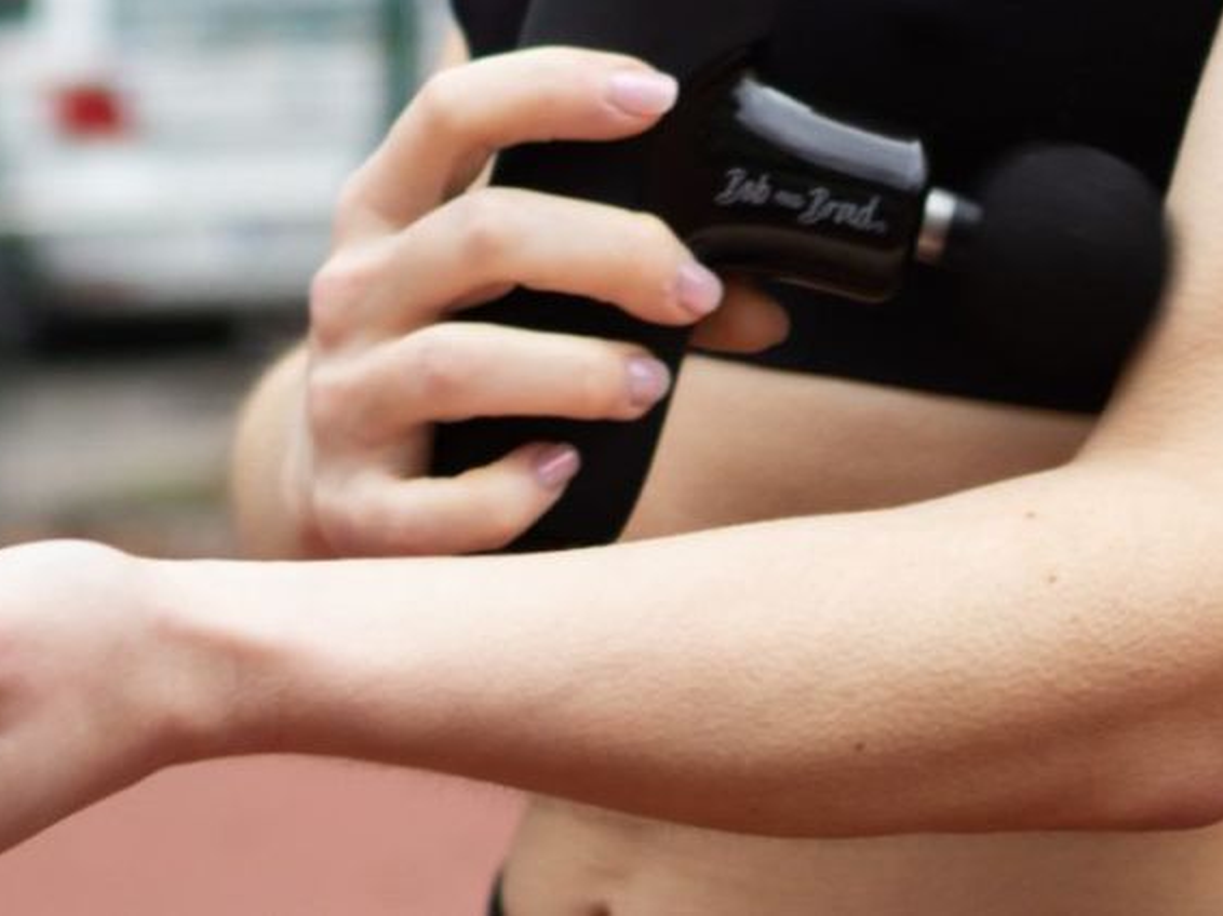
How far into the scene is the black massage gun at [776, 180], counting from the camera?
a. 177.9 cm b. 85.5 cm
b
